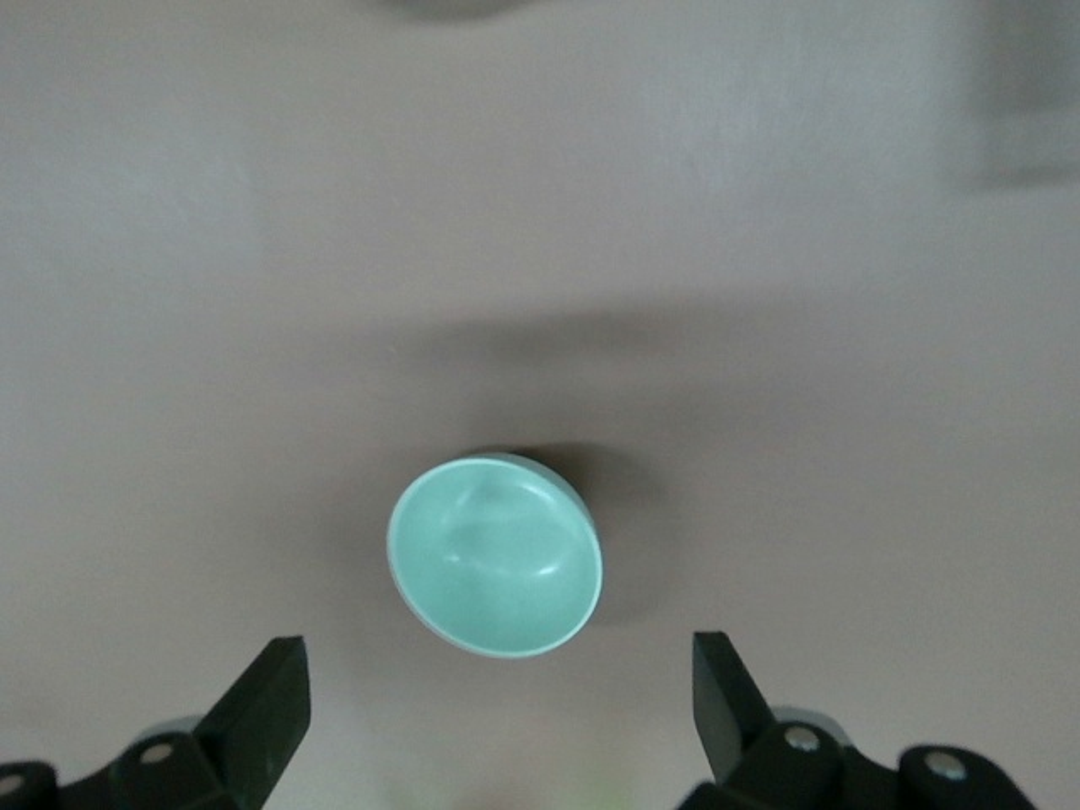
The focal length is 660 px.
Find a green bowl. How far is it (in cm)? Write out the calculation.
Location: (493, 547)
Edge pixels: (388, 556), (599, 556)
Span in pixels = 599 − 388 = 211 px
Real span ≈ 13.2 cm
Distance = focal length × real span ÷ span in pixels = 660 × 13.2 ÷ 211 = 41.3 cm
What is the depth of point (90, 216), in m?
0.449
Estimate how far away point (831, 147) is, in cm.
33.9
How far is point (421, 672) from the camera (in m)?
0.502
